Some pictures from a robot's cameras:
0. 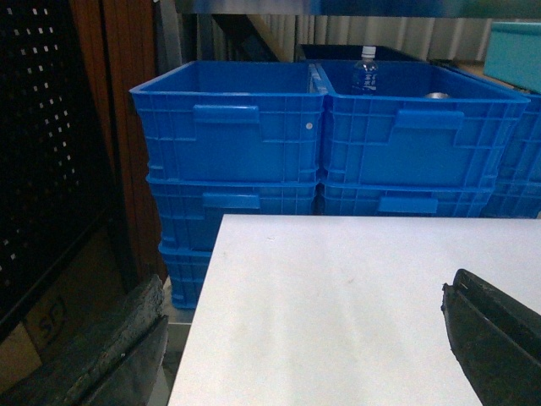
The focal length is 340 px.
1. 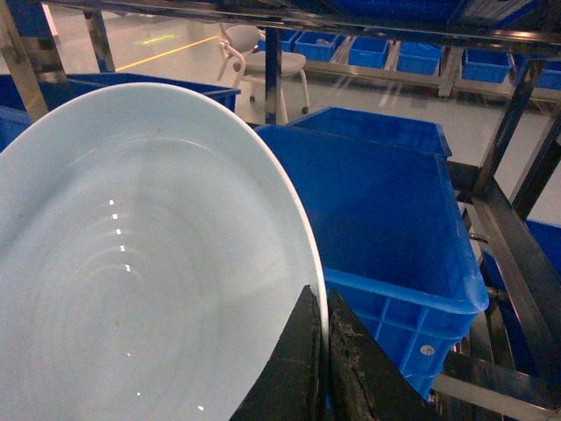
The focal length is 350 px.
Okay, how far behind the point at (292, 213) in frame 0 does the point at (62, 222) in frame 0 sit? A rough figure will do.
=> Just about 21cm.
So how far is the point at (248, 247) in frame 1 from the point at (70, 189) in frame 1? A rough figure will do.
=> About 9cm apart.
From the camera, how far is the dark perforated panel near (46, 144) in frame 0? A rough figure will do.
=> Estimated at 80cm.
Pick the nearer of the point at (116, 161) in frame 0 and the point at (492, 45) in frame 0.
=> The point at (492, 45) in frame 0 is closest.
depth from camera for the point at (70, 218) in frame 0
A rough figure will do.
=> Depth: 88cm.
